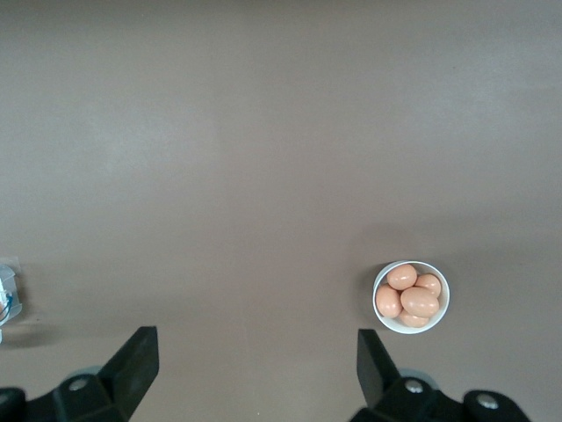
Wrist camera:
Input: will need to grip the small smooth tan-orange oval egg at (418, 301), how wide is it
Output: ~5.2 cm
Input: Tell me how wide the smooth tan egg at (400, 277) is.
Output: ~4.7 cm
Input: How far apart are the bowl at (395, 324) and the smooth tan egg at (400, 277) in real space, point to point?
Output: ~8.1 cm
